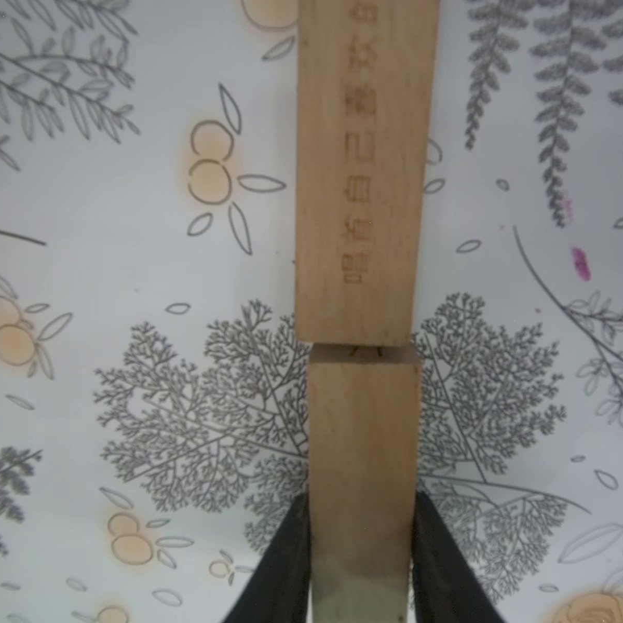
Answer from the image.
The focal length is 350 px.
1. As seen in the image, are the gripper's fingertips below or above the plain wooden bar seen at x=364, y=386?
The gripper's fingertips appear below the plain wooden bar seen at x=364, y=386 in the image.
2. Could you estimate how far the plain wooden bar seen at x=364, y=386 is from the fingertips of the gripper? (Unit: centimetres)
Distance is 4.2 centimetres.
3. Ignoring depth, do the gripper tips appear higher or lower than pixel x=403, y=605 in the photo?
In the photo, the gripper tips appear higher than pixel x=403, y=605.
